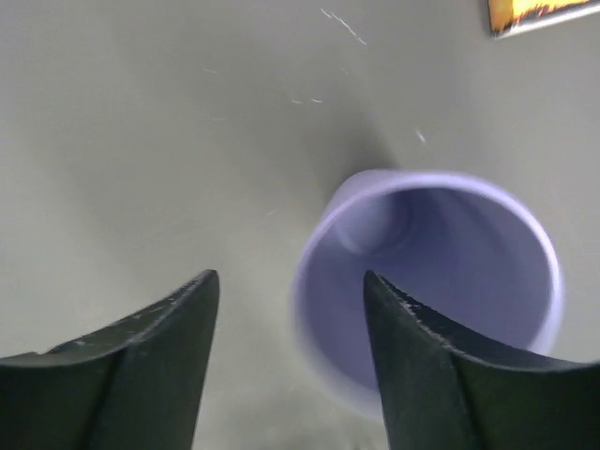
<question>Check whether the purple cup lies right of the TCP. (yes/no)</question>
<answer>yes</answer>
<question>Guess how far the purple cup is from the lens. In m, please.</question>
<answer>I'd say 0.24 m.</answer>
